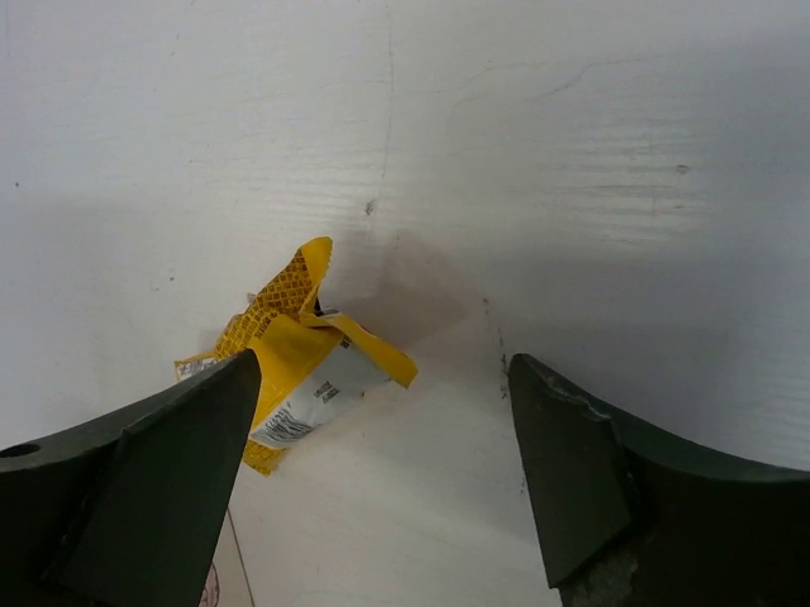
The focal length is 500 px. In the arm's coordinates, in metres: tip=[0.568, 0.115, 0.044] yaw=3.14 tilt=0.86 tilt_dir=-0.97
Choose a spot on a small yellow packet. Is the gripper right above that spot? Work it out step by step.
Small yellow packet: pixel (290, 359)
Where the gripper would land: (384, 366)
Error right in the image ≈ -0.020 m
Error up in the image ≈ 0.003 m
Image right, in the arm's axes = (cos(yaw), sin(yaw)) = (cos(3.14), sin(3.14)) = (-1.000, 0.002)
Image up, in the arm's axes = (-sin(yaw), cos(yaw)) = (-0.002, -1.000)
Move = error right · image right + error up · image up = -0.020 · (-1.000, 0.002) + 0.003 · (-0.002, -1.000) = (0.020, -0.003) m
Target = tip + move = (0.568, 0.115) + (0.020, -0.003) = (0.588, 0.112) m
Distance to move = √(0.020² + (-0.003)²) = 0.02022 m
Lined up (within 0.02 m)? 0.02022 ≥ 0.02, so no
